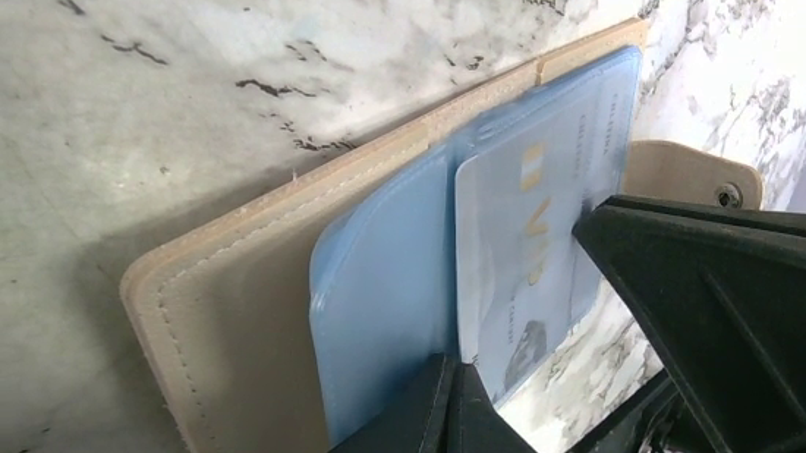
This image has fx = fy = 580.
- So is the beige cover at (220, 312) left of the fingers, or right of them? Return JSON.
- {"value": "left"}
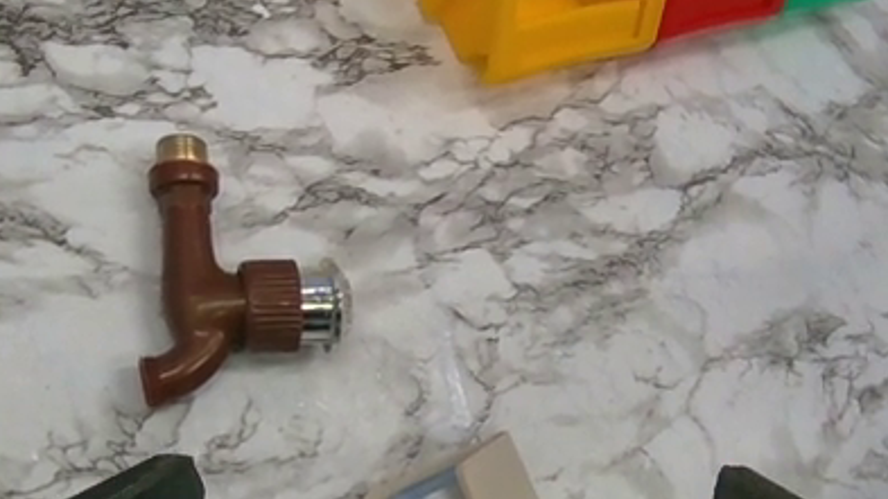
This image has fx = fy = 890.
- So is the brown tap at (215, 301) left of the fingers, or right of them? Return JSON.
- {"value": "left"}
